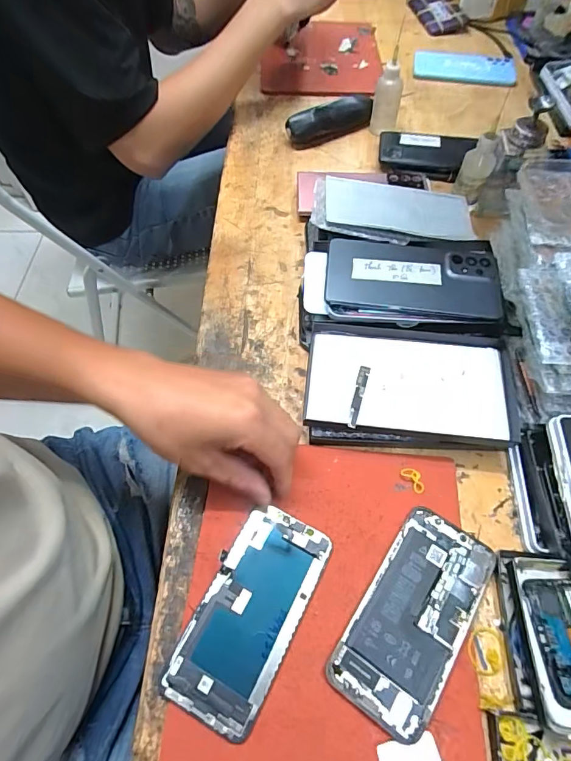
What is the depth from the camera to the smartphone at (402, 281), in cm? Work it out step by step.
Edge pixels: (325, 277), (501, 287)
Physical span parallel to the image plane: about 16.4 cm
Apparent span = sqrt((501 - 325)^2 + (287 - 277)^2) = 176 px
Focal length: about 440 px
Distance = focal length * physical span / apparent span = 440 * 16.4 / 176 = 41.0 cm
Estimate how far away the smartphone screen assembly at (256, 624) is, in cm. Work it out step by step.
Edge pixels: (293, 517), (198, 720)
Physical span parallel to the image plane: about 15.6 cm
Apparent span = sqrt((293 - 198)^2 + (720 - 517)^2) = 224 px
Distance = focal length * physical span / apparent span = 440 * 15.6 / 224 = 30.6 cm
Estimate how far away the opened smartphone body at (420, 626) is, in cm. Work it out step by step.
Edge pixels: (465, 532), (365, 716)
Physical span parallel to the image plane: about 14.6 cm
Apparent span = sqrt((465 - 365)^2 + (716 - 532)^2) = 209 px
Distance = focal length * physical span / apparent span = 440 * 14.6 / 209 = 30.7 cm
